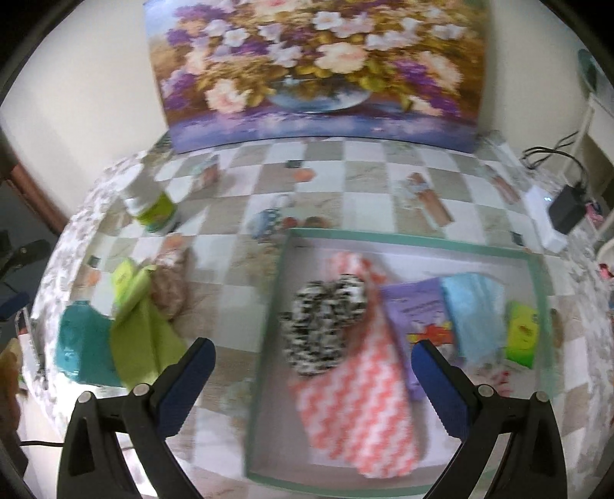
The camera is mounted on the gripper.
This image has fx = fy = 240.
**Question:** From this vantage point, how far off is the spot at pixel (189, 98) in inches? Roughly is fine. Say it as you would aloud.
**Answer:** Twelve inches.

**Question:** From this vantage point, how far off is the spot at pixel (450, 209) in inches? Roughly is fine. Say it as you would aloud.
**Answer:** Ten inches.

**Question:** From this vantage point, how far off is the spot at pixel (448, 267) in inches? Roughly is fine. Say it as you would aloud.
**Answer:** Nine inches.

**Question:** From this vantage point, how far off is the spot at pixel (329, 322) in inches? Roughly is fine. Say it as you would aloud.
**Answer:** Six inches.

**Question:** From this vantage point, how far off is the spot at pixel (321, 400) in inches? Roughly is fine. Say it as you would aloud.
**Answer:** Six inches.

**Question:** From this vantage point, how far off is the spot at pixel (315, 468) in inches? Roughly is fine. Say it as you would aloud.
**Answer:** Six inches.

